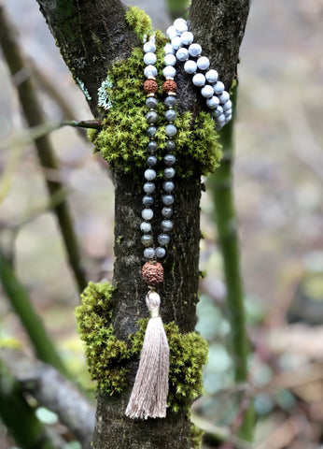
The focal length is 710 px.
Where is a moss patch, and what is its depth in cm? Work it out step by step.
Location: (122, 352)
Endpoints: (76, 315), (202, 384)
Size in the image = sqrt((202 - 76)^2 + (384 - 315)^2) = 144 px
True size ≈ 10.0 cm
Distance from the camera = focal length * true size / size in the image = 710 * 10.0 / 144 = 49.3 cm
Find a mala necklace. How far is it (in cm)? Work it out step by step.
Location: (153, 271)
Endpoints: (142, 417), (184, 21)
Size in the image = sqrt((184 - 142)^2 + (417 - 21)^2) = 398 px
True size ≈ 26.3 cm
Distance from the camera = focal length * true size / size in the image = 710 * 26.3 / 398 = 46.9 cm
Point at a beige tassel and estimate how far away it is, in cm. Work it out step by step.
Location: (151, 369)
Endpoints: (146, 418), (157, 293)
Size in the image = sqrt((157 - 146)^2 + (418 - 293)^2) = 125 px
True size ≈ 8.2 cm
Distance from the camera = focal length * true size / size in the image = 710 * 8.2 / 125 = 46.6 cm
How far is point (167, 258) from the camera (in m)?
0.49
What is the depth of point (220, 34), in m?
0.47
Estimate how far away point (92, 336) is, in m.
0.50
